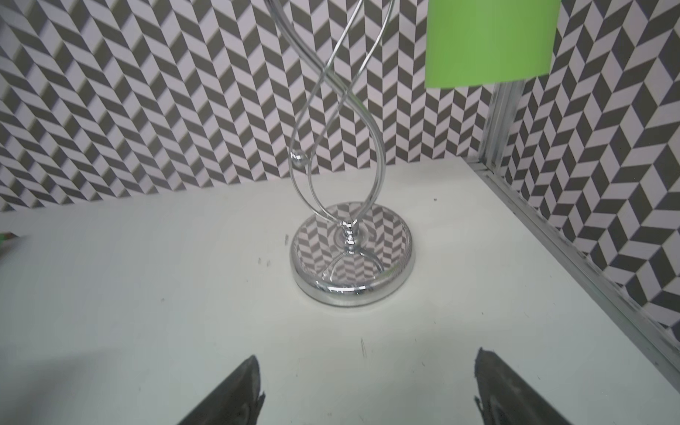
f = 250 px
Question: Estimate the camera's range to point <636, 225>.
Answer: 10 in

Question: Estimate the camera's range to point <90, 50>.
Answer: 14 in

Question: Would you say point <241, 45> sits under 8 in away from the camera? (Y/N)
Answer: N

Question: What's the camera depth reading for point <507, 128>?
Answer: 17 in

